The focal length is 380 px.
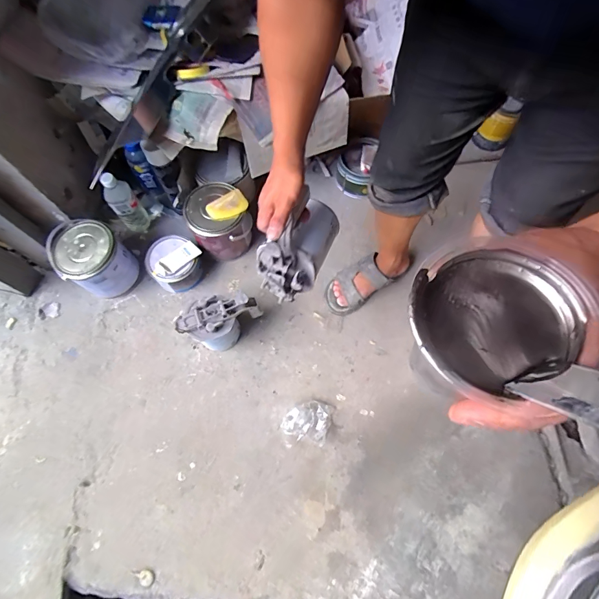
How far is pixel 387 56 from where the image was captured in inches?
42.81

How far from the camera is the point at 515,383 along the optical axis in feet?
0.611

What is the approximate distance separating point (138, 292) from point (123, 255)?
0.384 feet

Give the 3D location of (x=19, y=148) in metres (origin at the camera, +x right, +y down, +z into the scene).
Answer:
(-0.616, -0.333, 0.809)

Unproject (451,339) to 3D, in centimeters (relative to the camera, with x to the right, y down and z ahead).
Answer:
(7.7, 2.0, 19.5)

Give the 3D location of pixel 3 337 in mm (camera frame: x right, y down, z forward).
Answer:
(-822, 106, 1039)

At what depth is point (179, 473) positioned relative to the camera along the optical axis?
0.898 m

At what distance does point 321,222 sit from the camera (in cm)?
67.0

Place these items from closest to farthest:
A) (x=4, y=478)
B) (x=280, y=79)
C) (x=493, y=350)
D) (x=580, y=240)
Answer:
(x=493, y=350), (x=580, y=240), (x=280, y=79), (x=4, y=478)

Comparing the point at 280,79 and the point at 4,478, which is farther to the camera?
the point at 4,478

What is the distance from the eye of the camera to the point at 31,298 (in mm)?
1075

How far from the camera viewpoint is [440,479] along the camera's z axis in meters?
0.894

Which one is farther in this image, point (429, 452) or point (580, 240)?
point (429, 452)

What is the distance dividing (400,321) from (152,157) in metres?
0.759

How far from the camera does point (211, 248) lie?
1.020 metres

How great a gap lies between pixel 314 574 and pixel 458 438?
0.437 metres

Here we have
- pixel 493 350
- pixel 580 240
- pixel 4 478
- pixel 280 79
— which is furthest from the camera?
pixel 4 478

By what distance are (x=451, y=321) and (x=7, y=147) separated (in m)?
0.950

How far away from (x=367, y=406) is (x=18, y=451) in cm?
85.3

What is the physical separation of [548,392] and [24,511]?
1101mm

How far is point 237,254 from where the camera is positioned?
3.566 feet

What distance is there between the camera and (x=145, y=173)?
1.080m

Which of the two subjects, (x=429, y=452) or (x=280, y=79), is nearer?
(x=280, y=79)
